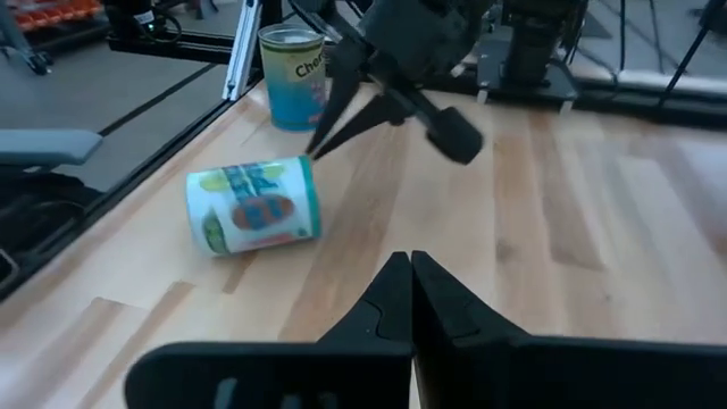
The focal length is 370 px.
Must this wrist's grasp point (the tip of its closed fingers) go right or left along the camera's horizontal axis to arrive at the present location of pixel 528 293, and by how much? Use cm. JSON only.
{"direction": "right", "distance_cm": 10.1}

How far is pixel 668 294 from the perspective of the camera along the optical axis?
10.33 inches

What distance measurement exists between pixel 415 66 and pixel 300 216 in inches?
4.87

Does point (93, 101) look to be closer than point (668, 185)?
No

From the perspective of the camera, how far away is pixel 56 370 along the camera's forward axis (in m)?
0.211

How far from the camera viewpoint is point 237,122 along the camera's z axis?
1.426 ft

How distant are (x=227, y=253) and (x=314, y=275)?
0.209ft

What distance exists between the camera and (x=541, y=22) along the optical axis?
437 mm

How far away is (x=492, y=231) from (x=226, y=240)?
207mm

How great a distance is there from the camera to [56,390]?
0.667 feet

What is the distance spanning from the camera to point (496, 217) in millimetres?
320

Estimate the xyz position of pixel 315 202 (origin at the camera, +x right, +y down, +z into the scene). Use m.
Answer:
(-0.039, -0.003, 0.261)

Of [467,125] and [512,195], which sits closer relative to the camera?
[467,125]

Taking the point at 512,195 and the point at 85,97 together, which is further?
the point at 85,97

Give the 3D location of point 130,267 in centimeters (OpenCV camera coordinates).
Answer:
(-17.6, 4.5, 26.9)

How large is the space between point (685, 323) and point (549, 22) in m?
0.350

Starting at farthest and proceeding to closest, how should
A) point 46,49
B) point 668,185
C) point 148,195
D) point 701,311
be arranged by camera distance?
point 46,49, point 668,185, point 148,195, point 701,311

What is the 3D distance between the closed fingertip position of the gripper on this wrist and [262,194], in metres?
0.166

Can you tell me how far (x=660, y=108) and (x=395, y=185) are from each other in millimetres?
369

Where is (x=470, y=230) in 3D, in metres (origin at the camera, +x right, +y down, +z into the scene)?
(0.084, 0.019, 0.308)

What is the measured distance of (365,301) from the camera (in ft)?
0.237

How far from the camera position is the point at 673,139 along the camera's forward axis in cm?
43.3

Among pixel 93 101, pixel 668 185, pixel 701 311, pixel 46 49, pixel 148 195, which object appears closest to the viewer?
pixel 701 311

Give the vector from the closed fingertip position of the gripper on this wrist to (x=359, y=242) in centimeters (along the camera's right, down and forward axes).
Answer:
(-1.9, 1.0, 18.4)

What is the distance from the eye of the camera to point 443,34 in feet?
0.708

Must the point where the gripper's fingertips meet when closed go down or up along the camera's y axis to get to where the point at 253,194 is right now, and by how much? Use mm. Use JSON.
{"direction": "up", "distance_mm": 26}

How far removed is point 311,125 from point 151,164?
168mm
